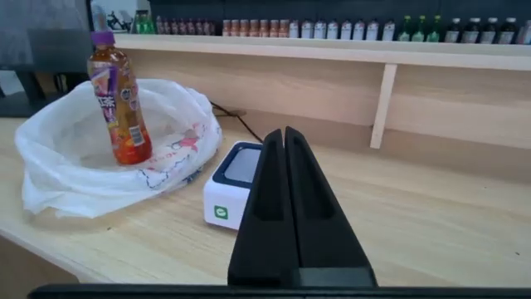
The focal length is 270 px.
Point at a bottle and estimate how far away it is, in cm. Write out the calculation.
Pixel: (119, 99)
Endpoints: (98, 30), (138, 162)
Size in pixels = √((138 - 98)² + (162 - 30)²) = 138 px
Physical size ≈ 22.5 cm
Distance from the camera = focal length · physical size / size in pixels = 270 · 22.5 / 138 = 44.0 cm
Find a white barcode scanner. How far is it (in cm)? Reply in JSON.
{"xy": [234, 184], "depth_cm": 34.0}
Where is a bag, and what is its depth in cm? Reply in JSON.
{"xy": [57, 166], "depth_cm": 40.4}
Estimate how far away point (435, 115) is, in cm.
55.2
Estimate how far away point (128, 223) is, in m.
0.368
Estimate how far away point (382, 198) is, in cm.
41.1
